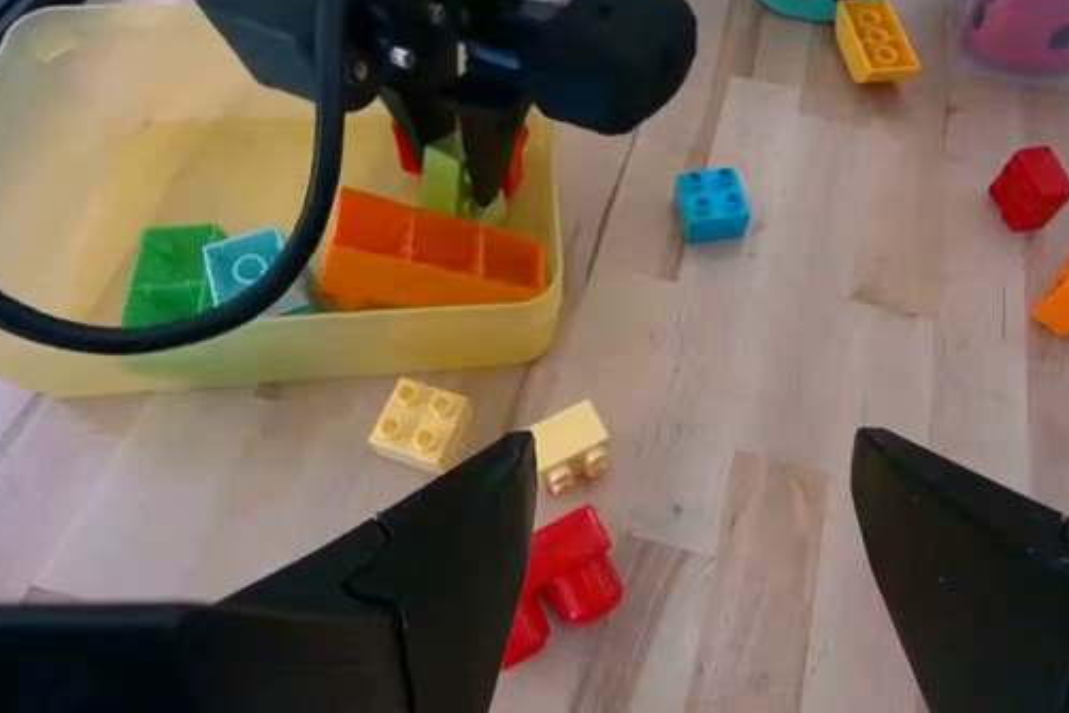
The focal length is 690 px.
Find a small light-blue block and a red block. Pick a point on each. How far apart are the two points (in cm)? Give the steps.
Small light-blue block: pixel (710, 199), depth ~ 35.3 cm
Red block: pixel (1031, 190), depth ~ 35.7 cm
Difference in the image plane ~ 16.9 cm
Depth difference = 35.7 - 35.3 = 0.4 cm
Straight-line distance = sqrt(difference in the image plane**2 + depth difference**2) = sqrt(16.9**2 + 0.4**2) = 16.9 cm
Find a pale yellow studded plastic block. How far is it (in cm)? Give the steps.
Pixel: (426, 416)
Opposite edges: (382, 413), (463, 439)
Apparent size = sqrt((463 - 382)**2 + (439 - 413)**2) = 85 px
Physical size ~ 3.5 cm
Distance = focal length * physical size / apparent size = 690 * 3.5 / 85 = 28.4 cm
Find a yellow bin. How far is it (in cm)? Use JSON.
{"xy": [128, 137], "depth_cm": 38.1}
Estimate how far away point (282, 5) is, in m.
0.195
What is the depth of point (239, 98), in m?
0.383
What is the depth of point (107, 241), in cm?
34.9
